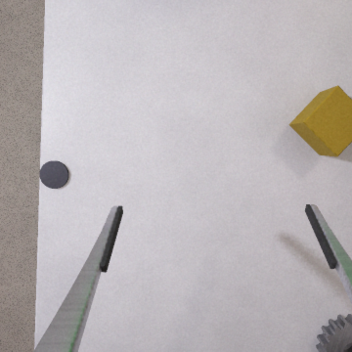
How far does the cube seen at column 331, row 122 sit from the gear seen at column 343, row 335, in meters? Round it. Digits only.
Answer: 0.17
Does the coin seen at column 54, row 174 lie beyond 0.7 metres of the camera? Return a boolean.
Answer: False
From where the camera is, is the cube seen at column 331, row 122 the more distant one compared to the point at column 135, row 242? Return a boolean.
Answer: False
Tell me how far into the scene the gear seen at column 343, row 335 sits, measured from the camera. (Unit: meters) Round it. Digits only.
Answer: 0.26
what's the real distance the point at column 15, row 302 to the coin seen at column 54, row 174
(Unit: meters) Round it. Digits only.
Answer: 1.02
